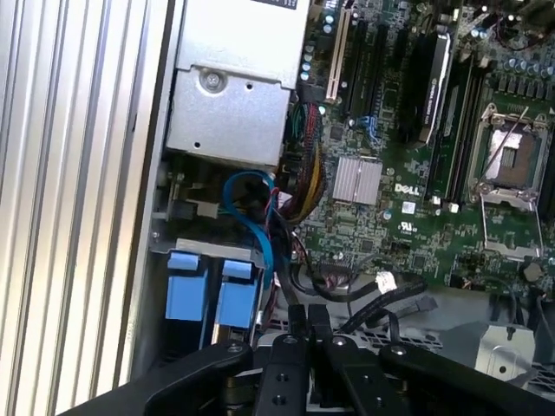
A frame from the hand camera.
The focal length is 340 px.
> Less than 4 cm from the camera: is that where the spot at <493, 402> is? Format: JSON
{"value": false}
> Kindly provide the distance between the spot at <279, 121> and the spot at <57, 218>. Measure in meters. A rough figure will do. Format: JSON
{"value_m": 0.28}
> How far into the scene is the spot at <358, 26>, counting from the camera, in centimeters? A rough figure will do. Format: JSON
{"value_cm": 32}
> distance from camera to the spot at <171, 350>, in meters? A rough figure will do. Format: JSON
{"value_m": 0.29}
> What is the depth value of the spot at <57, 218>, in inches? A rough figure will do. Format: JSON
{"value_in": 14}
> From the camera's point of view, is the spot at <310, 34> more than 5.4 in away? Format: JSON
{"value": true}
